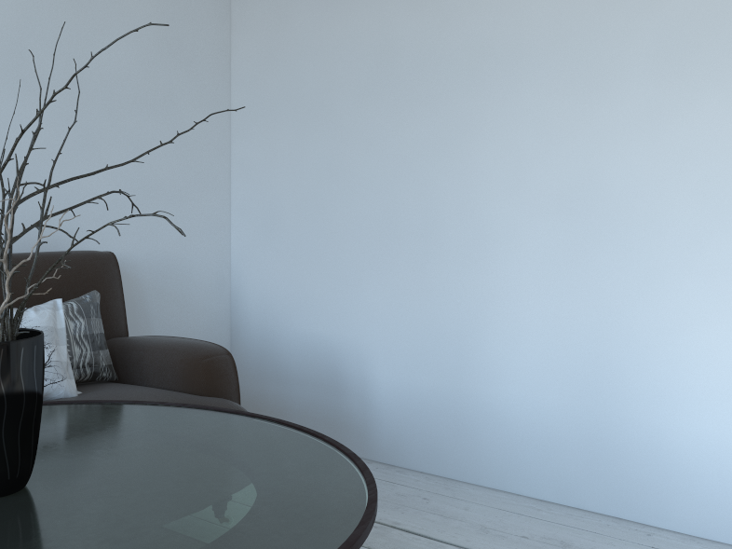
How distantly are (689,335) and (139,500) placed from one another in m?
1.80

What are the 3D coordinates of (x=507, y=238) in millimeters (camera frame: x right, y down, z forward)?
(488, -126, 2870)

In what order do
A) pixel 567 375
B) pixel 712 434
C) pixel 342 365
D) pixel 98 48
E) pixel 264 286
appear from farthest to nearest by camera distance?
pixel 264 286 > pixel 342 365 > pixel 98 48 > pixel 567 375 > pixel 712 434

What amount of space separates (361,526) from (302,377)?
2189 millimetres

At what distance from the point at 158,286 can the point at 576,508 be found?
5.88 feet

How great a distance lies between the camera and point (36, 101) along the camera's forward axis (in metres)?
2.84

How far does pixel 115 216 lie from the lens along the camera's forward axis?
10.3 ft

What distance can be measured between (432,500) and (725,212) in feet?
4.34

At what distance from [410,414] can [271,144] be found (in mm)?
1262

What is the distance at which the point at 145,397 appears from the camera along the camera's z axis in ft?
7.64

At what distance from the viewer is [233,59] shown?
11.7 ft

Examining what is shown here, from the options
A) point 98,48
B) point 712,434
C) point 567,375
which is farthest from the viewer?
point 98,48

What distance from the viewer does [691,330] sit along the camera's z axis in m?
2.53

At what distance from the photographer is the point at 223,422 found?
6.20 feet

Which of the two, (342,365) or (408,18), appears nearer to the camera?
(408,18)

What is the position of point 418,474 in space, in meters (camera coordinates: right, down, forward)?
(0.20, 0.75, 3.10)

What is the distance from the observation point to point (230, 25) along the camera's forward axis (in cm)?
358

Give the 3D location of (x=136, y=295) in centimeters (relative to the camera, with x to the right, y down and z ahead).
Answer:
(-91, 8, 325)

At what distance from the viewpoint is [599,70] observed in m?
2.65

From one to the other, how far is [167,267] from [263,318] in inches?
18.6

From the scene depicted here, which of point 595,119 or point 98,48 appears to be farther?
point 98,48

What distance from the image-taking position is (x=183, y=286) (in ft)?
11.3

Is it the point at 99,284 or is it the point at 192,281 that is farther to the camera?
the point at 192,281
